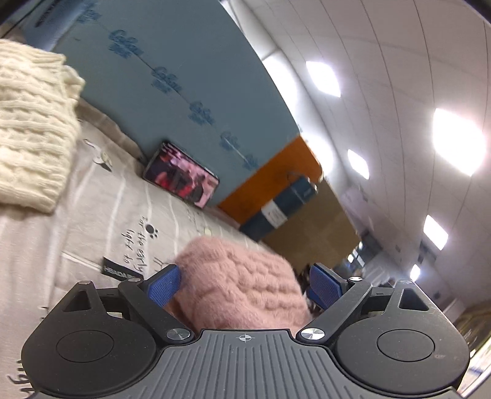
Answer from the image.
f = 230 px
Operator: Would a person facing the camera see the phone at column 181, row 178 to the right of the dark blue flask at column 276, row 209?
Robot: Yes
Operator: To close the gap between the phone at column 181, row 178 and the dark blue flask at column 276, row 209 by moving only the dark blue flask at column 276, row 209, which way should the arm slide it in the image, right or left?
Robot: Left
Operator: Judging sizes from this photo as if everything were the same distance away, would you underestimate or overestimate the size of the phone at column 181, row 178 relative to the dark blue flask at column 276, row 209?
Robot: Overestimate
